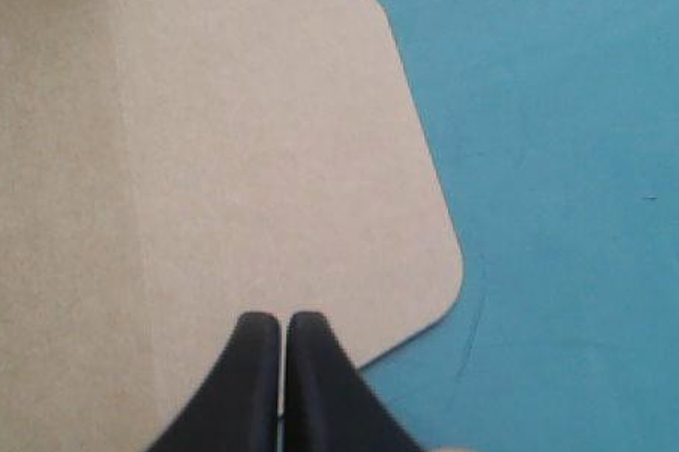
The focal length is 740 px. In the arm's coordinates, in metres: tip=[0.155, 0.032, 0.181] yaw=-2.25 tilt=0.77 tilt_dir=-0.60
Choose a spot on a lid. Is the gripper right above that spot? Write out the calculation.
Lid: pixel (290, 145)
Spot straight below the gripper: (302, 419)
Offset right in the picture ≈ -0.004 m
Offset up in the picture ≈ 0.087 m
Picture right, in the arm's axes = (cos(yaw), sin(yaw)) = (cos(-2.25), sin(-2.25)) = (-0.628, -0.778)
Picture up, in the arm's axes = (-sin(yaw), cos(yaw)) = (0.778, -0.628)
Move = offset right × picture right + offset up × picture up = -0.004 × (-0.628, -0.778) + 0.087 × (0.778, -0.628) = (0.070, -0.052) m
Target = tip + move = (0.155, 0.032) + (0.070, -0.052) = (0.225, -0.020) m
Length of the move = √(0.070² + (-0.052)²) = 0.087 m
Lined up (within 0.02 m)? 0.087 ≥ 0.02, so no
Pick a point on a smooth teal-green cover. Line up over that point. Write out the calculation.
Smooth teal-green cover: pixel (589, 71)
Spot straight below the gripper: (302, 419)
Offset right in the picture ≈ 0.098 m
Offset up in the picture ≈ 0.115 m
Picture right, in the arm's axes = (cos(yaw), sin(yaw)) = (cos(-2.25), sin(-2.25)) = (-0.628, -0.778)
Picture up, in the arm's axes = (-sin(yaw), cos(yaw)) = (0.778, -0.628)
Move = offset right × picture right + offset up × picture up = 0.098 × (-0.628, -0.778) + 0.115 × (0.778, -0.628) = (0.028, -0.148) m
Target = tip + move = (0.155, 0.032) + (0.028, -0.148) = (0.183, -0.116) m
Length of the move = √(0.028² + (-0.148)²) = 0.151 m
Lined up before moving (within 0.02 m)? 0.151 ≥ 0.02, so no
